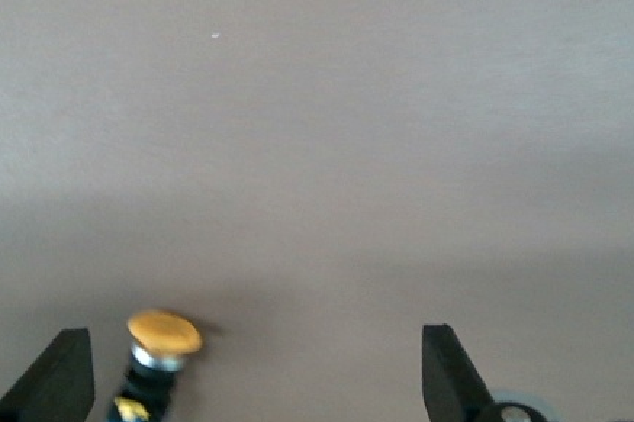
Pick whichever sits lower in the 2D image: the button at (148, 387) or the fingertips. the button at (148, 387)
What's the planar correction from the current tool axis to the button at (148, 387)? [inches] 2.7 left; 3.9 down
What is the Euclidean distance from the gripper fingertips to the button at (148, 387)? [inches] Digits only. 7.1
